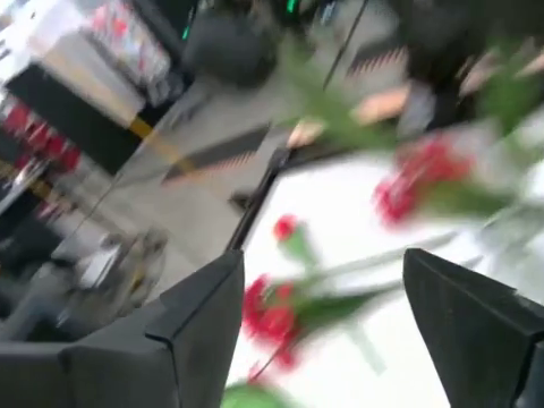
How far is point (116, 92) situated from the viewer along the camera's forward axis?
555.7 cm

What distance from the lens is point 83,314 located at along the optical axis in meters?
2.99

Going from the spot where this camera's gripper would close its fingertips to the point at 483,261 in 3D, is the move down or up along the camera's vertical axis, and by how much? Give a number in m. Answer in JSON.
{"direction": "down", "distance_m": 0.040}

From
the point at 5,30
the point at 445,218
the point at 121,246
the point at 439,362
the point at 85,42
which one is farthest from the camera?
the point at 85,42

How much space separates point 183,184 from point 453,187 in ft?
11.41

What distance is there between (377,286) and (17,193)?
3260 millimetres

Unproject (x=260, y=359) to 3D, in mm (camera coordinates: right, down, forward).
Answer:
(-15, 203, 476)

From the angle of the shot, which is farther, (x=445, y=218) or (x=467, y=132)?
(x=467, y=132)

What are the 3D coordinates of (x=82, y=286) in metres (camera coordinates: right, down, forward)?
(-1.554, 0.675, 3.068)

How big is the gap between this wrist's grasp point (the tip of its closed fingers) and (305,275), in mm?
422

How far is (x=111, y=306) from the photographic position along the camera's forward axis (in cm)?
287.3

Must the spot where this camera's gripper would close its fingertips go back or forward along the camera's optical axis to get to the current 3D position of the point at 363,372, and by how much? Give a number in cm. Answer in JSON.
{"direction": "forward", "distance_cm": 26.9}

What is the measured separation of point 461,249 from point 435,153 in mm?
136

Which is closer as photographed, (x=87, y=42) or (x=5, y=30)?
(x=5, y=30)

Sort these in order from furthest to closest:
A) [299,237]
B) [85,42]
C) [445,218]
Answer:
[85,42] → [299,237] → [445,218]

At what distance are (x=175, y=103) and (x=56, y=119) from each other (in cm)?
185.3

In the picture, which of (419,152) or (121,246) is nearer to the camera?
(419,152)

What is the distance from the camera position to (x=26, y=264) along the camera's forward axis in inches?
119.90

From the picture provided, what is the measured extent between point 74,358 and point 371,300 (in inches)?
16.88

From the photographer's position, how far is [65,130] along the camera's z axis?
4.87 m

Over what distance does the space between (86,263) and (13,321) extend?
1.06m

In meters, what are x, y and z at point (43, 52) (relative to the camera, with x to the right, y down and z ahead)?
(-2.975, -1.976, 4.919)

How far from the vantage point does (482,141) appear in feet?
1.59

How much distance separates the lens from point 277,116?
343.4 cm

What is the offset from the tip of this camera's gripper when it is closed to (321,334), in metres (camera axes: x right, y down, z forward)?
(0.045, 0.139, 0.333)

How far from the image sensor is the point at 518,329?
59 mm

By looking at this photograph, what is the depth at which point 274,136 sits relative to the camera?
10.354 ft
